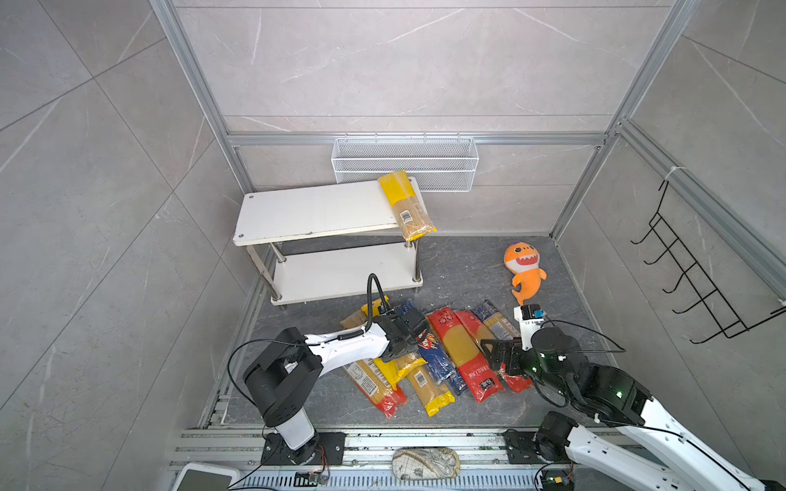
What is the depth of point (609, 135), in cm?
92.5
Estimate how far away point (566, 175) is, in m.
1.06
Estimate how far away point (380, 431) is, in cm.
78.3
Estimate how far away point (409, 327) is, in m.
0.69
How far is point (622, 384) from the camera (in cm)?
47.3
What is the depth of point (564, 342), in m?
0.50
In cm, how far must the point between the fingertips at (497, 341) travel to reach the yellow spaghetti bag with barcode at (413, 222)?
34.9
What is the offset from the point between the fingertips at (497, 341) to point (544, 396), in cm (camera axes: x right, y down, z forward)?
5.9, 8.4, -10.8
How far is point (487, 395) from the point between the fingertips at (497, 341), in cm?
17.9
